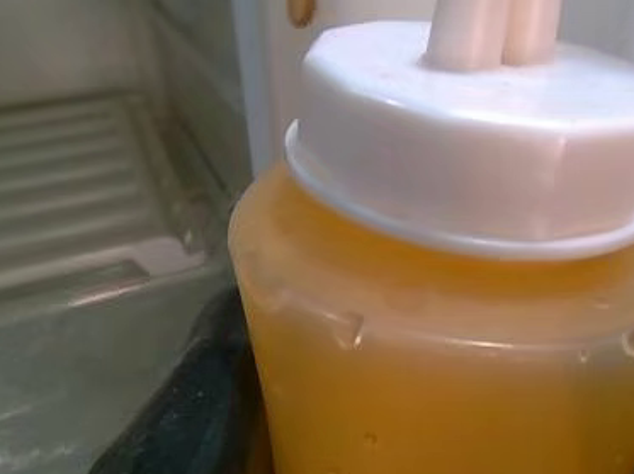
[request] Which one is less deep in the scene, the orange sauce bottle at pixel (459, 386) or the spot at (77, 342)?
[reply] the orange sauce bottle at pixel (459, 386)
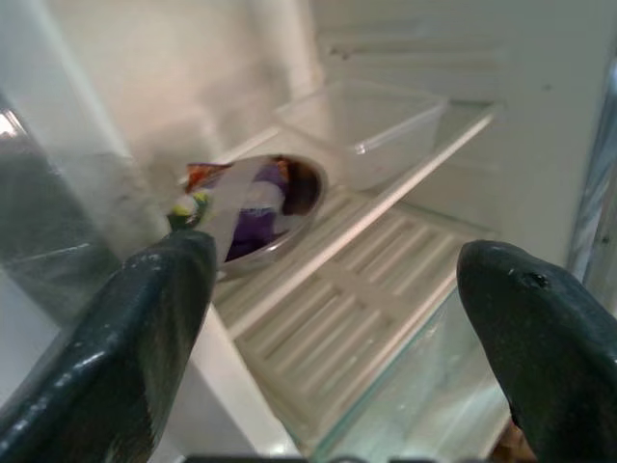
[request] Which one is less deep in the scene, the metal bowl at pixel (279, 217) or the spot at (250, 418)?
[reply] the spot at (250, 418)
